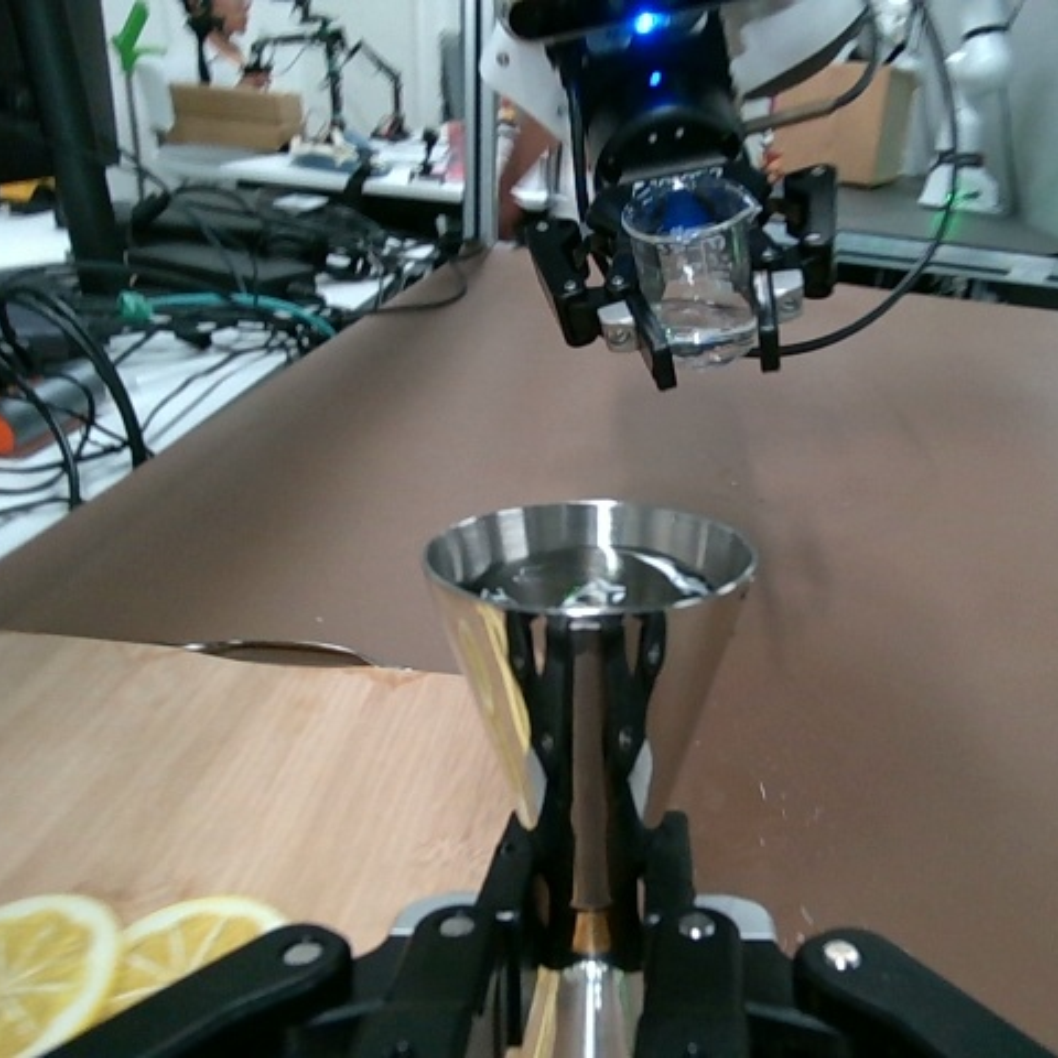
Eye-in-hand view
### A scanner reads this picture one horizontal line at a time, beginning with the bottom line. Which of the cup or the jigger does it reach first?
the jigger

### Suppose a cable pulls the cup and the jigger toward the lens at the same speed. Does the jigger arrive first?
yes

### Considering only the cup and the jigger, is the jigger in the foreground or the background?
the foreground

